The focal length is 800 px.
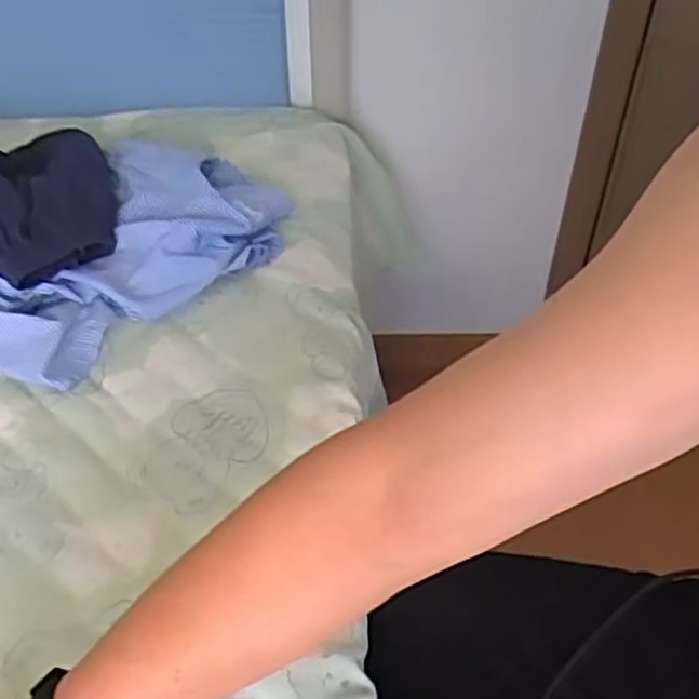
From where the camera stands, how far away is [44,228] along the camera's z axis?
810 mm

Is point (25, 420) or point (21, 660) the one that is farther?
point (25, 420)

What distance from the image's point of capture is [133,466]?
708 mm

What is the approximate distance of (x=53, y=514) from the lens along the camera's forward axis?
0.670 meters

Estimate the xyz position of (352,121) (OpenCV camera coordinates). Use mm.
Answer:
(5, -324, 1206)

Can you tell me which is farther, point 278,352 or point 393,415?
point 278,352

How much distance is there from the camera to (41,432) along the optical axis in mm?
740

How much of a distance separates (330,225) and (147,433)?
37.8 cm

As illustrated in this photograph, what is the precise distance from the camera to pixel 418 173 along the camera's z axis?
4.311 feet

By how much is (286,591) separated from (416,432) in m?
0.105

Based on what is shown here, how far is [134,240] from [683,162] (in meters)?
0.684

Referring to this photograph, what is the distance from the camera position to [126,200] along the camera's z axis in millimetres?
941

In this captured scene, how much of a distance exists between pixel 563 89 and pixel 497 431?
45.62 inches

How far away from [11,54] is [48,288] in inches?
24.61

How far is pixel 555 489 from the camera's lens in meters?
0.345

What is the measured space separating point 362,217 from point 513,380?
996 mm

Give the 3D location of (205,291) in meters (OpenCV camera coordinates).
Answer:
(-0.156, -0.061, 0.881)

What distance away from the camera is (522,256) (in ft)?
5.248

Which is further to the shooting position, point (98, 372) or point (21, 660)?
point (98, 372)

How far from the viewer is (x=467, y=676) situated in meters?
0.662

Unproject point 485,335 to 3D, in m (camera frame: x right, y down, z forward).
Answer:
(0.275, -0.024, 1.632)

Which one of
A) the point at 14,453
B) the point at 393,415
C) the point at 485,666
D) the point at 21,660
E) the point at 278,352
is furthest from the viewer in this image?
the point at 278,352

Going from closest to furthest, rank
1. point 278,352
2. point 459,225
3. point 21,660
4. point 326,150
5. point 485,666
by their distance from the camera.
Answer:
point 21,660, point 485,666, point 278,352, point 326,150, point 459,225
